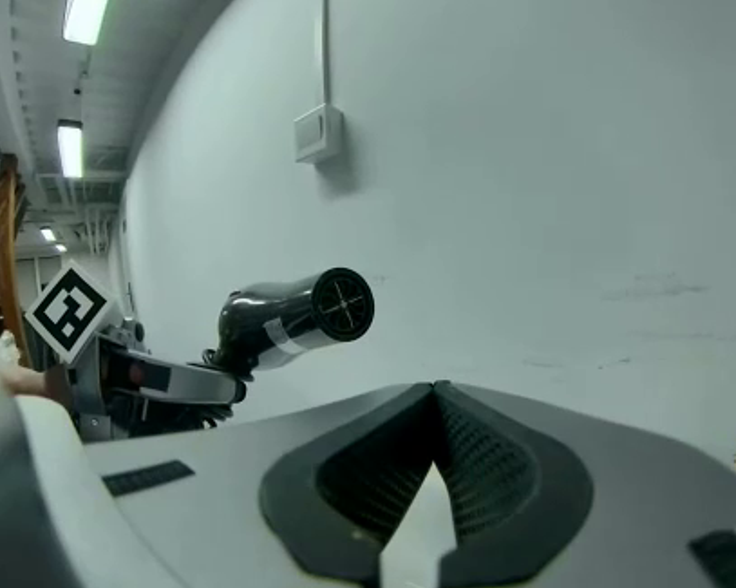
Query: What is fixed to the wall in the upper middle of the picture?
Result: A small white box
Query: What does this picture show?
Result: A black hair dryer is held by a gripper bearing a black-and-white square marker, in front of a pale wall, with the camera's own gripper in the foreground.
Query: Which is at less depth: pixel (299, 248) or pixel (451, 140)?
Result: Pixel (451, 140) is closer.
Query: distance between pixel (451, 140) and the hair dryer near (290, 312)?
Result: I'd say 30.0 cm.
Query: I need to know which is nearer the camera, the hair dryer near (290, 312) or pixel (377, 214).
Result: The hair dryer near (290, 312) sits closer.
Query: Depth reading at pixel (606, 375)?
Result: 25.1 cm.
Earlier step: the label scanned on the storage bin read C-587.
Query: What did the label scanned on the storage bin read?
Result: C-587
